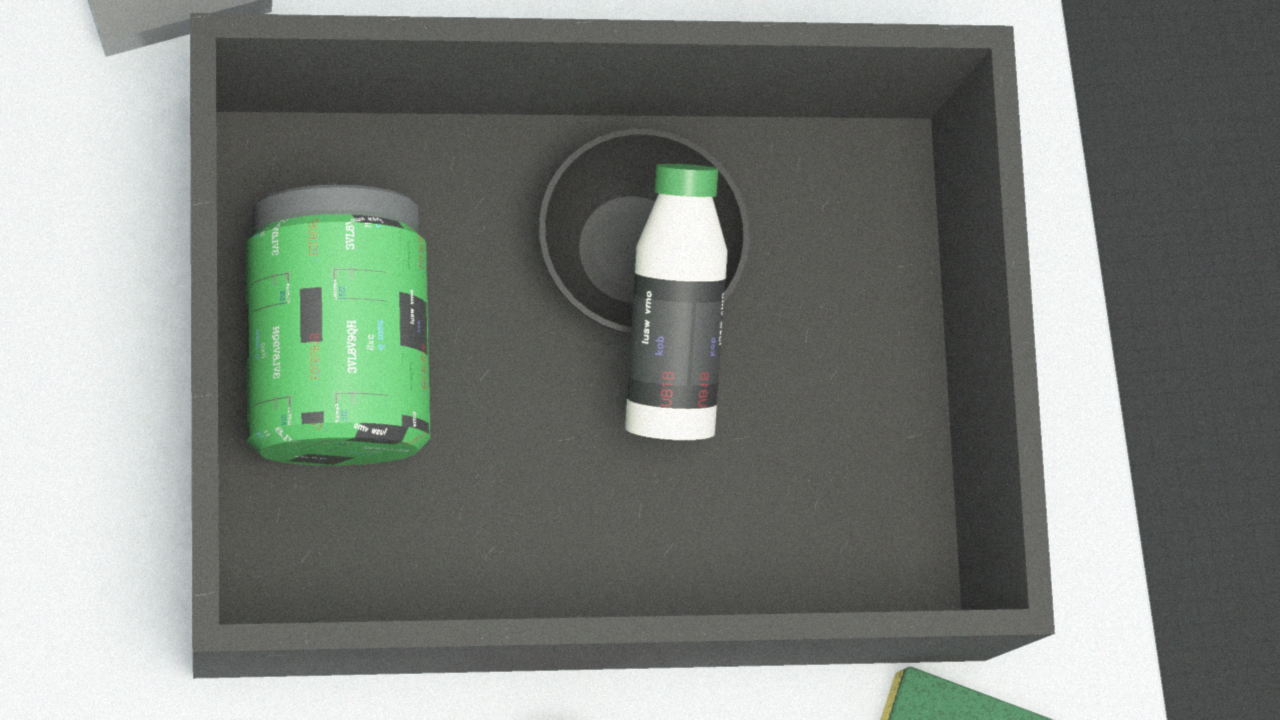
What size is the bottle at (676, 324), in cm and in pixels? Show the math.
Real size ≈ 13.3 cm
Endpoints: (669, 438), (687, 165)
Apparent size = √((687 − 669)² + (438 − 165)²) = 274 px
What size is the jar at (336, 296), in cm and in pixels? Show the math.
Real size ≈ 13.7 cm
Endpoints: (334, 185), (339, 464)
Apparent size = √((339 − 334)² + (464 − 185)²) = 279 px
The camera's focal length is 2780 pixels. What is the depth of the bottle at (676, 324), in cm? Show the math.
Distance = focal length × real size / apparent size = 2780 × 13.3 / 274 = 134.9 cm
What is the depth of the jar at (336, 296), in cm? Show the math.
Distance = focal length × real size / apparent size = 2780 × 13.7 / 279 = 136.5 cm
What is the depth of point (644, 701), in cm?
138.9
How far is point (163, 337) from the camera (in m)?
1.39
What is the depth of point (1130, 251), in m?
2.36
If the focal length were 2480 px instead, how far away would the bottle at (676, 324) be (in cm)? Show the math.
Distance = focal length × real size / apparent size = 2480 × 13.3 / 274 = 120.4 cm
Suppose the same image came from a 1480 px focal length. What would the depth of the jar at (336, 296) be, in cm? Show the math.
Distance = focal length × real size / apparent size = 1480 × 13.7 / 279 = 72.7 cm
